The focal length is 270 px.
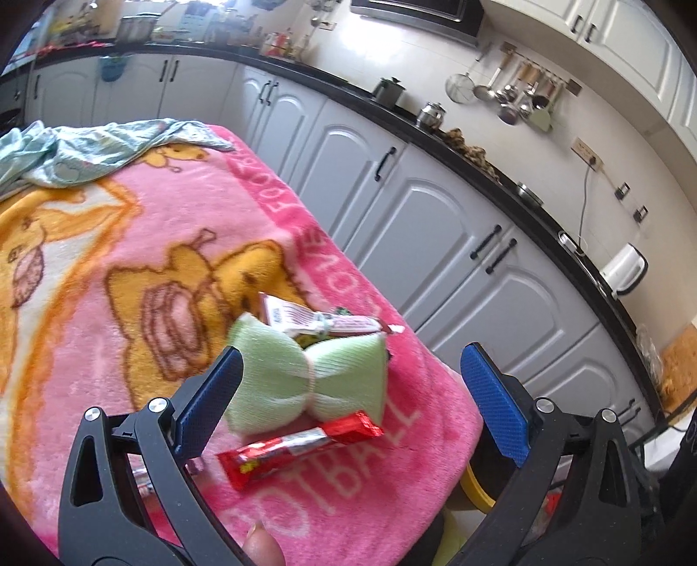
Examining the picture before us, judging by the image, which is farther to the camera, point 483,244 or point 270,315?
point 483,244

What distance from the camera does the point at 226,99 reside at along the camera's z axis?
1.259 metres

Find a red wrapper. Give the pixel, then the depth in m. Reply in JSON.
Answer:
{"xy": [301, 449], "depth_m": 0.146}

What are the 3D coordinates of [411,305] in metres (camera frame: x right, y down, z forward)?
(0.212, 0.099, 0.894)

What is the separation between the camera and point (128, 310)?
17.2cm

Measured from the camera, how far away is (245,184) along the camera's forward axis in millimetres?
394

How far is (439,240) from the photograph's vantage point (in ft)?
2.522

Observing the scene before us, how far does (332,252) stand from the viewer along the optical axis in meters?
0.369

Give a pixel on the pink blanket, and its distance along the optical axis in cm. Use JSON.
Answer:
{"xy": [131, 270], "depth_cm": 19.6}

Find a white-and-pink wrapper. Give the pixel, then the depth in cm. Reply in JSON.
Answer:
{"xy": [323, 320], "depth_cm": 23.1}

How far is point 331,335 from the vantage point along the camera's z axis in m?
0.227

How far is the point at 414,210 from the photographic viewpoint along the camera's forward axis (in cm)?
79.2

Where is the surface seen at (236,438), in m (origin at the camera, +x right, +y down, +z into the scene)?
(-0.081, 0.116, 0.155)

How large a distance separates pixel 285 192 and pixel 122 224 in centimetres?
25.7

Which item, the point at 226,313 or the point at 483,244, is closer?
the point at 226,313

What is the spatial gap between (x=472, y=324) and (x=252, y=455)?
0.772 m

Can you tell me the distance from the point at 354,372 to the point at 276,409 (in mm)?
65

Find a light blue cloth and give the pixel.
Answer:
[87, 148]

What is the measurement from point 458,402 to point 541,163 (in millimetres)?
1167

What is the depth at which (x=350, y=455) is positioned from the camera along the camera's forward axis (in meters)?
0.183

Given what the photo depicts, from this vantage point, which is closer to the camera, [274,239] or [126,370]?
[126,370]
